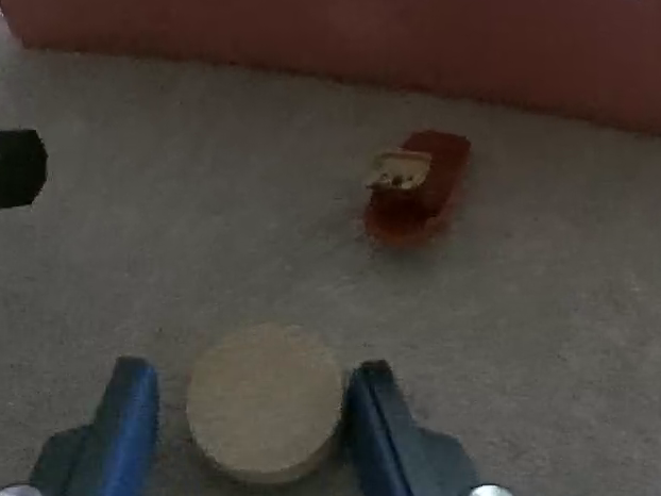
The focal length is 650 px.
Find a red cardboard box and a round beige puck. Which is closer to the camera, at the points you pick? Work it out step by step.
Red cardboard box: pixel (435, 27), depth ~ 15.3 cm
Round beige puck: pixel (265, 404), depth ~ 11.4 cm
Comparison: 11.4 < 15.3
Closer: round beige puck
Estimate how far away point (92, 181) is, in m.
0.175
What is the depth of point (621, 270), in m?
0.131
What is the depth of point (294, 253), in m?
0.150
